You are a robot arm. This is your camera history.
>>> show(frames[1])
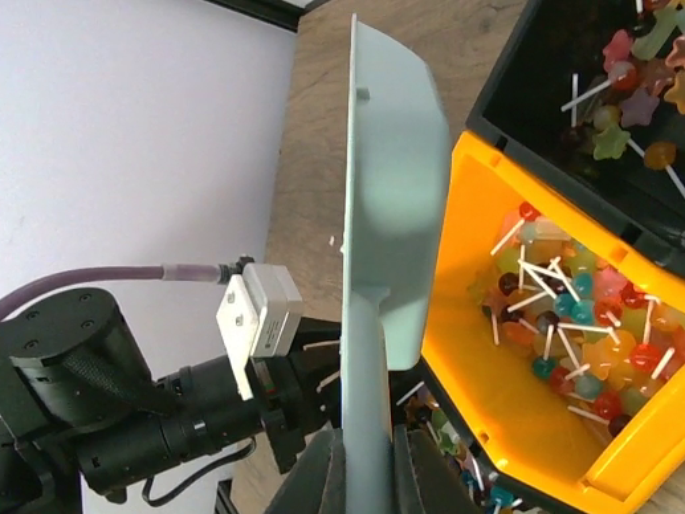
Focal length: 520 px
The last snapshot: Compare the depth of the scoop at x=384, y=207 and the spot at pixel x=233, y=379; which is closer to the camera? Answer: scoop at x=384, y=207
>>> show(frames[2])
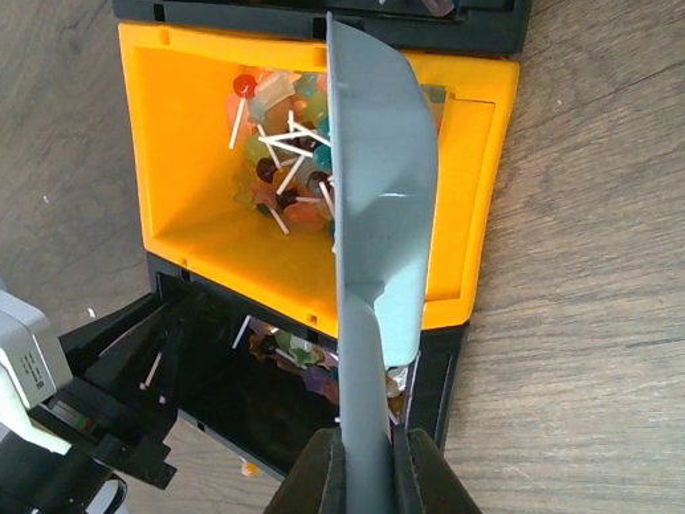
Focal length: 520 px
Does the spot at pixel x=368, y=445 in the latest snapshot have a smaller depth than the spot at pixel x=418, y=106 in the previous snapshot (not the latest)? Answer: yes
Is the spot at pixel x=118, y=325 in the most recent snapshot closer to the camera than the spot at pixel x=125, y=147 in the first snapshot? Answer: yes
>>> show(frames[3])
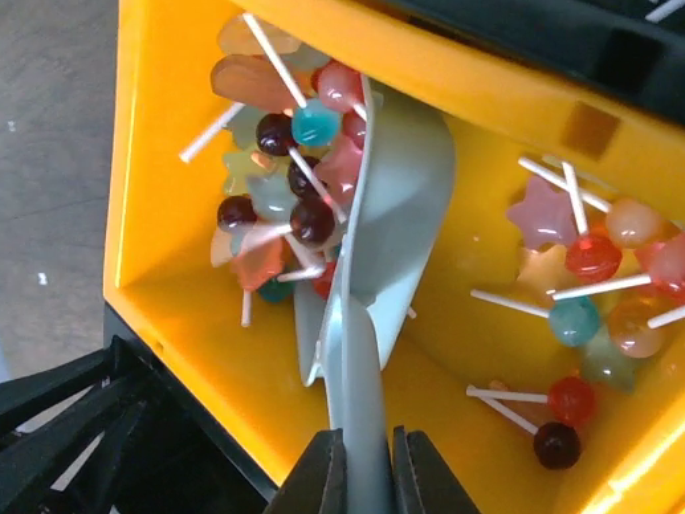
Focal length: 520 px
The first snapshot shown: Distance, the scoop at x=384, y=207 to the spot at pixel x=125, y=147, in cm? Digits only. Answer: 66.7
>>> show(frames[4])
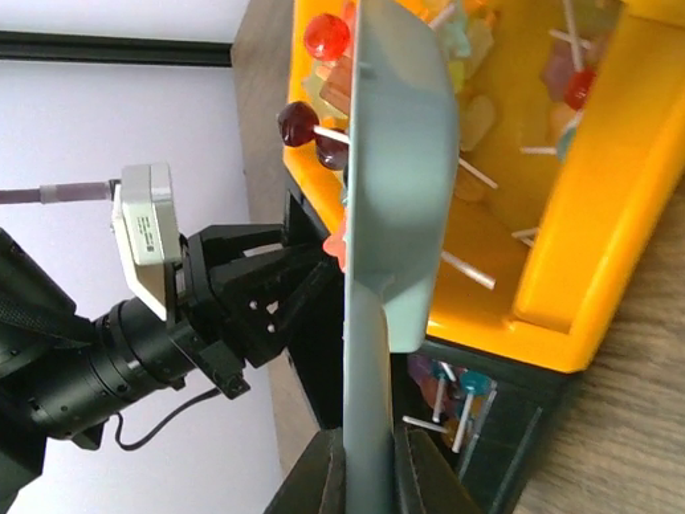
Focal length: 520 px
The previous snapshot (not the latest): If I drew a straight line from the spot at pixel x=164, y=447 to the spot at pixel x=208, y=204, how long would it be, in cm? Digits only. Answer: 12.2
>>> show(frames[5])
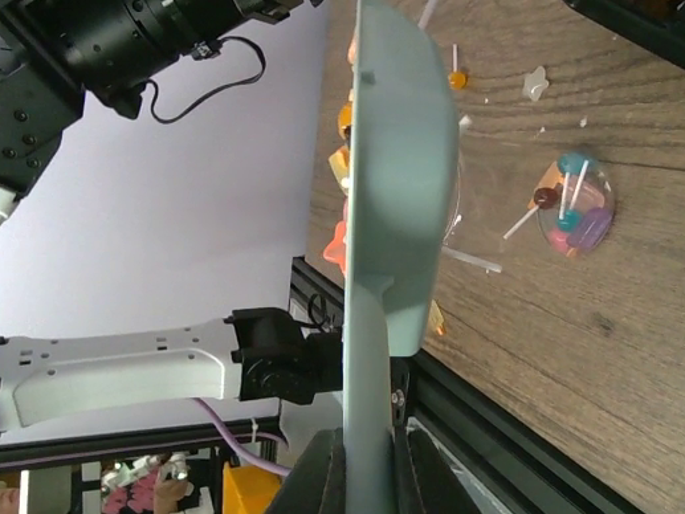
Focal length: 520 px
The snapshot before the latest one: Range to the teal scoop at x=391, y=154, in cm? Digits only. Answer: 11.1
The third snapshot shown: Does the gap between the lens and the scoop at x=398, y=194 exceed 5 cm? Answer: yes
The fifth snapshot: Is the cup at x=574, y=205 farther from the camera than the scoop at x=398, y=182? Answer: yes
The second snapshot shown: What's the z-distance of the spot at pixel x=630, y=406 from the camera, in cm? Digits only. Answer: 24.6
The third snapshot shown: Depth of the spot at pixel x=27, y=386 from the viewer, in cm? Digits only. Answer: 19.0
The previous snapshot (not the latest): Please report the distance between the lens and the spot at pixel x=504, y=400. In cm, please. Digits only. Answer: 18.7
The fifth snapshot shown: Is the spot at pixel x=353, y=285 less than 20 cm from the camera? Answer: yes
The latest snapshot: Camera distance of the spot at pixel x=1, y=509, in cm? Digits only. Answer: 82.5
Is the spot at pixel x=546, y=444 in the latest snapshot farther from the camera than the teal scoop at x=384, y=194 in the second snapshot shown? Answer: yes
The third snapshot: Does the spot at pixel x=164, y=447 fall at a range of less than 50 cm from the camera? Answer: yes
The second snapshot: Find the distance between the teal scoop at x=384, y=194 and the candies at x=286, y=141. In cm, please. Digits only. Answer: 18.9
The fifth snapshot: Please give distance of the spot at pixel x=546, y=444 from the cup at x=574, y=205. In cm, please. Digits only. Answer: 15.6
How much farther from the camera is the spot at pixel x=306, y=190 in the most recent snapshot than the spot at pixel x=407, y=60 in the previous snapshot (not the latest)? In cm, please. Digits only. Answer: 69.3
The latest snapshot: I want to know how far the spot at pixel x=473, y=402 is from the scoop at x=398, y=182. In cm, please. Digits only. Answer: 33.2
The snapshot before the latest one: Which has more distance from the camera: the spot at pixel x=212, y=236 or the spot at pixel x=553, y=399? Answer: spot at pixel x=212, y=236
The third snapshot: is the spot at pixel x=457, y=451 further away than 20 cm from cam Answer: no
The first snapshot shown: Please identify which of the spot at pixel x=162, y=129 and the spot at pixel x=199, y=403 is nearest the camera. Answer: spot at pixel x=199, y=403
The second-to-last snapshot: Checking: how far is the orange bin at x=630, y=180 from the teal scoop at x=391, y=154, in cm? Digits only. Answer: 6.9
